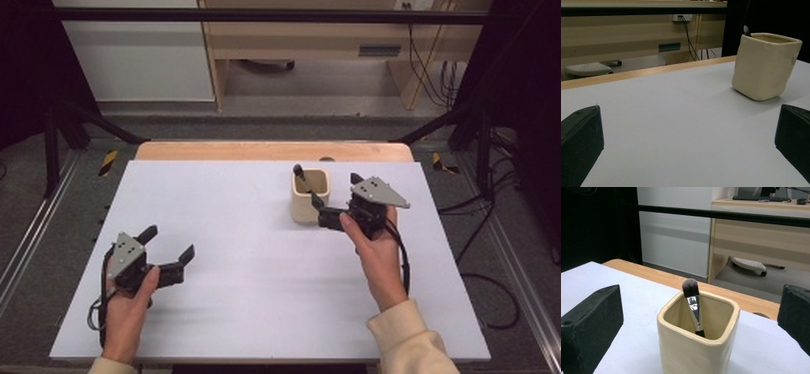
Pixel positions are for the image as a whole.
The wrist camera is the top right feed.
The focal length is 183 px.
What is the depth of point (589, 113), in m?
0.083
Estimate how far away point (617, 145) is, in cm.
23.3
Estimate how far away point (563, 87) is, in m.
0.408
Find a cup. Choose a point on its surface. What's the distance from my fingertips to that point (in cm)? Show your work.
Where the fingertips would meet: at (685, 113), depth ≈ 11.4 cm
Cup: at (765, 65), depth ≈ 29.9 cm
Forward = object depth - fingertip depth = 29.9 - 11.4 = 18.5 cm
Right of the fingertips ≈ 14.8 cm
Down from the fingertips ≈ -6.6 cm
Total distance = √(forward² + right² + down²) = √(18.5² + 14.8² + (-6.6)²) = 24.6 cm
